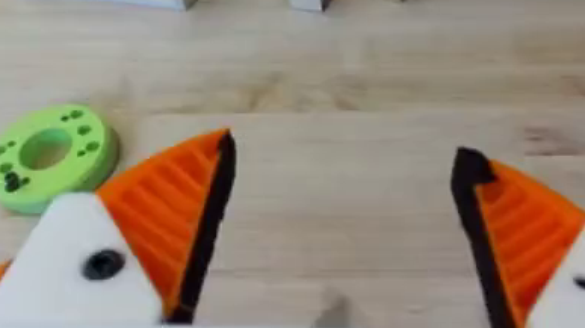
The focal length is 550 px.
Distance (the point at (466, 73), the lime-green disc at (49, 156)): 32.9 centimeters
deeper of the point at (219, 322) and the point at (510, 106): the point at (510, 106)
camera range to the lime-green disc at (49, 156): 43.2 centimeters
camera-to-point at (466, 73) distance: 43.5 centimeters
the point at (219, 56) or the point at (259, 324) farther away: the point at (219, 56)
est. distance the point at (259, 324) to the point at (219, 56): 23.6 centimeters
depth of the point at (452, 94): 42.3 centimeters
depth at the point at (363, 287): 34.7 centimeters
